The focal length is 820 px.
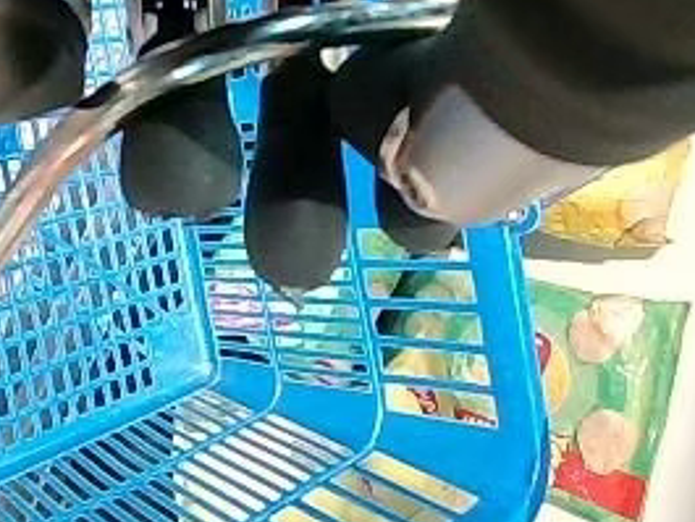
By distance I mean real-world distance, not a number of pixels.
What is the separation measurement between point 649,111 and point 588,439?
645 millimetres

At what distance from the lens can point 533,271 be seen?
2.416 ft

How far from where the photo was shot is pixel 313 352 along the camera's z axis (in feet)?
1.506

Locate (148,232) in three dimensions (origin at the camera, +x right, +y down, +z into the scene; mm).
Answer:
(-110, -16, 445)

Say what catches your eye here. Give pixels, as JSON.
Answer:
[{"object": "mesh", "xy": [190, 297]}]

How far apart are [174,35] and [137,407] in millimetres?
367

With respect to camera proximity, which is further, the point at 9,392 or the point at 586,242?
the point at 586,242

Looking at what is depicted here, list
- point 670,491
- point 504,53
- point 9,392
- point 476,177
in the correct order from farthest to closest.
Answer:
1. point 670,491
2. point 9,392
3. point 476,177
4. point 504,53

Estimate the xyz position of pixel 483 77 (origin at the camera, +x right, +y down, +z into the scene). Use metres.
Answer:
(0.013, -0.019, 0.088)

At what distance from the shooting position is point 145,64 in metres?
0.104

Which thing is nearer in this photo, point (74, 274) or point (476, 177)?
point (476, 177)

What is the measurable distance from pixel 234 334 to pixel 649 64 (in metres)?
0.434

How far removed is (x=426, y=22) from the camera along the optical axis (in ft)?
0.380

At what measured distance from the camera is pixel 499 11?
7.6cm

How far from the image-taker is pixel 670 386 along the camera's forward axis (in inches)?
26.41

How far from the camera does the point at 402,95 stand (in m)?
0.106

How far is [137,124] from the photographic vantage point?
0.108m

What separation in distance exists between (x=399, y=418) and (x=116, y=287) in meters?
0.162
